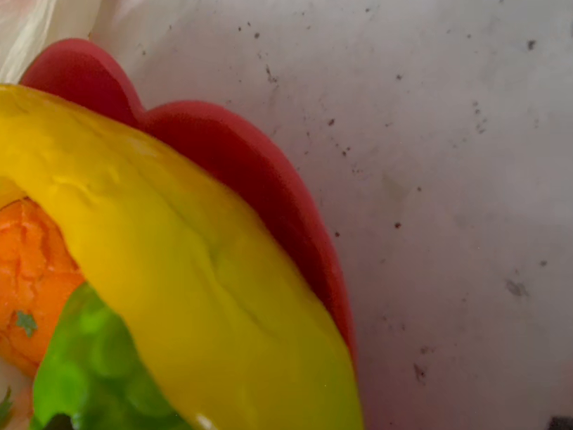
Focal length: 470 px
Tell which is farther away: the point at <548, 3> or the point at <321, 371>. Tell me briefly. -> The farther one is the point at <548, 3>.
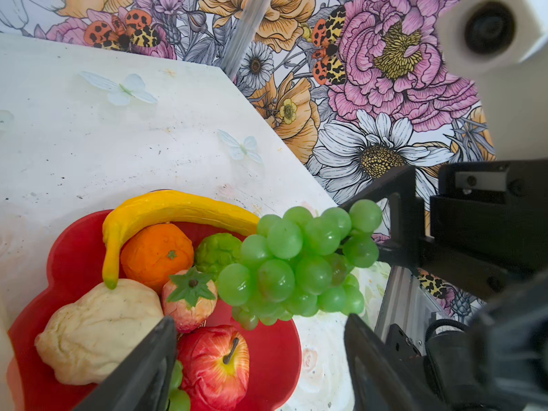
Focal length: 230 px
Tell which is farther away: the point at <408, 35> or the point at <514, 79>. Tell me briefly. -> The farther one is the point at <408, 35>.
